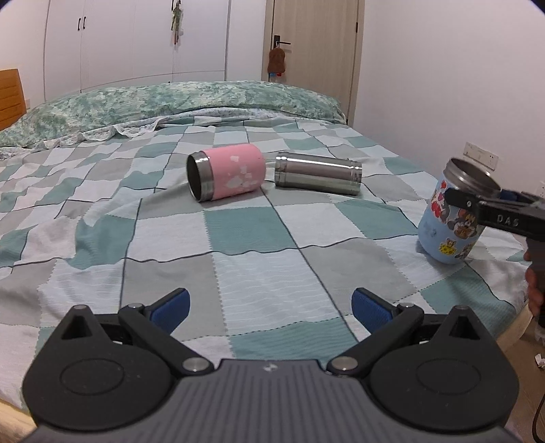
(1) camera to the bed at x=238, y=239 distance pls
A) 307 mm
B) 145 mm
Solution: A
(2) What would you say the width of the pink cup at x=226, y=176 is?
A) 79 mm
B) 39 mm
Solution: A
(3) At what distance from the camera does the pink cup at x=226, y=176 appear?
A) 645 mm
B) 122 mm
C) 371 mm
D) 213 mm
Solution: C
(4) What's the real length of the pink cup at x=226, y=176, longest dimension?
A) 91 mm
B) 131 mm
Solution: B
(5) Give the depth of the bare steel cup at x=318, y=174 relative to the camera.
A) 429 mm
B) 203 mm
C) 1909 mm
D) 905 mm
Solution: A
